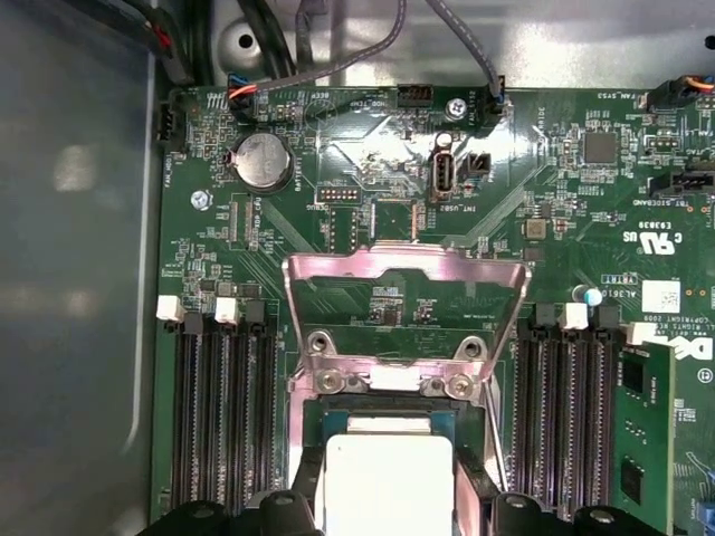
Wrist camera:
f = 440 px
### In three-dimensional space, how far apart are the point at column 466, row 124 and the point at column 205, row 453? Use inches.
6.1 in or so.

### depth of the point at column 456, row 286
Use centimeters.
About 16.0 cm from the camera.

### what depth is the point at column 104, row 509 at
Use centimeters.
14.3 cm, roughly.

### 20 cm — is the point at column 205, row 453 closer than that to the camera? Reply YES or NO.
YES

